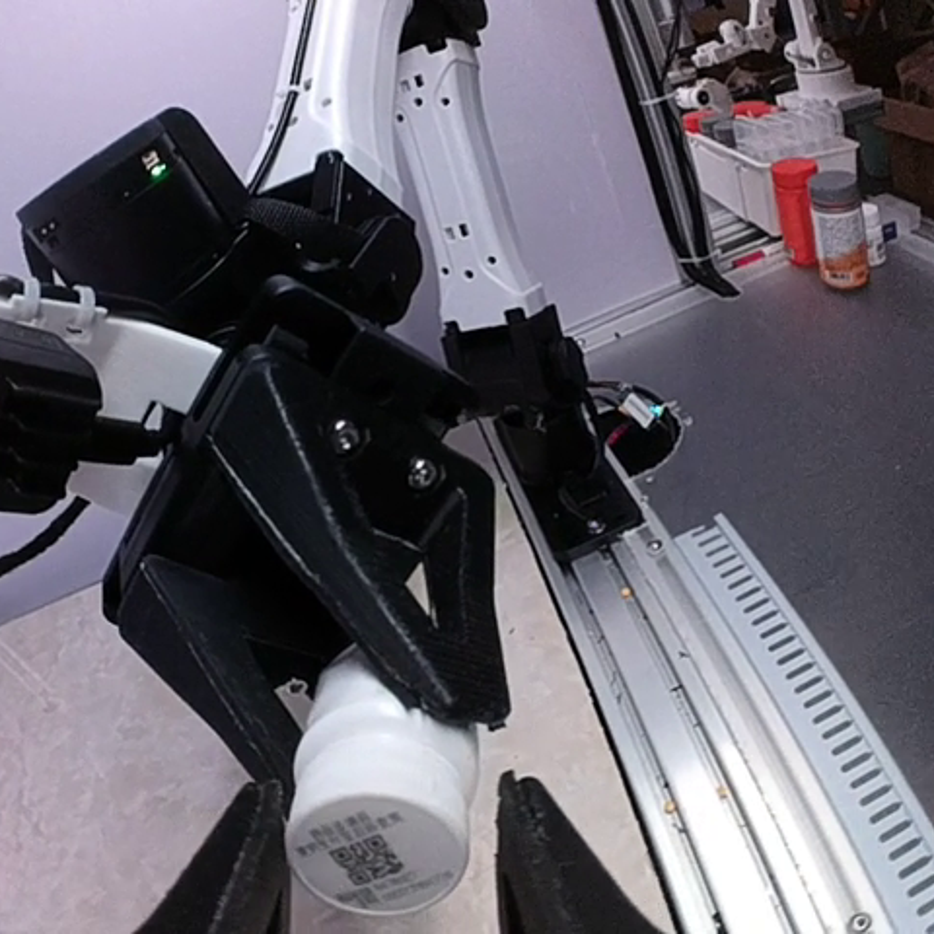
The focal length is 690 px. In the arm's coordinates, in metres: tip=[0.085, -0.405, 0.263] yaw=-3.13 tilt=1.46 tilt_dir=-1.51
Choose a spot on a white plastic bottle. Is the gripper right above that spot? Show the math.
White plastic bottle: at (376, 837)
Going straight down, the gripper lands at: (390, 807)
Offset right in the picture ≈ 0.001 m
Offset up in the picture ≈ -0.009 m
Picture right, in the arm's axes = (cos(yaw), sin(yaw)) = (cos(-3.13), sin(-3.13)) = (-1.000, -0.012)
Picture up, in the arm's axes = (-sin(yaw), cos(yaw)) = (0.012, -1.000)
Move = offset right * picture right + offset up * picture up = 0.001 * (-1.000, -0.012) + (-0.009) * (0.012, -1.000) = (-0.001, 0.009) m
Goal = tip + move = (0.085, -0.405) + (-0.001, 0.009) = (0.084, -0.396) m
Distance to move = sqrt((-0.001)^2 + 0.009^2) = 0.009 m
Lined up (within 0.02 m)? 0.009 < 0.02, so yes
